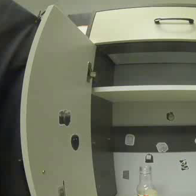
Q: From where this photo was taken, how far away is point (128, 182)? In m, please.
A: ~0.697 meters
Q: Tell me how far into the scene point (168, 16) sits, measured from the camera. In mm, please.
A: ~491 millimeters
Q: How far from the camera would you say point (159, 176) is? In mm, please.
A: ~654 millimeters
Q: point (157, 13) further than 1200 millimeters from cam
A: no
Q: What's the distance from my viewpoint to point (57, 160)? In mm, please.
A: ~347 millimeters
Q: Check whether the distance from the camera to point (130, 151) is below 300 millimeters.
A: no
